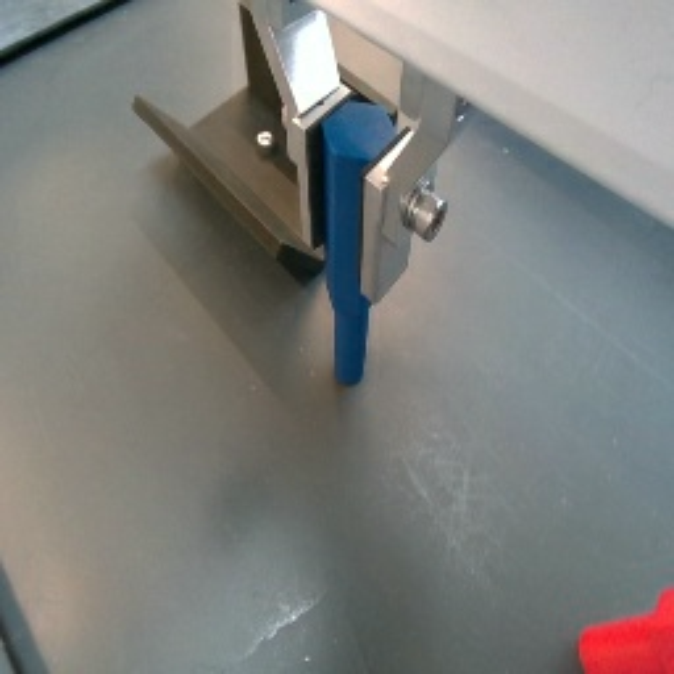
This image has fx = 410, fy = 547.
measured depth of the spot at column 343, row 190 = 12.6 centimetres.
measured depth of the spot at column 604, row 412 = 19.4 centimetres.
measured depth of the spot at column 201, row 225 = 23.8 centimetres.
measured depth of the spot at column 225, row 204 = 20.0 centimetres.
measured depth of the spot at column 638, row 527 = 17.2 centimetres.
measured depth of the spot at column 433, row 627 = 15.6 centimetres.
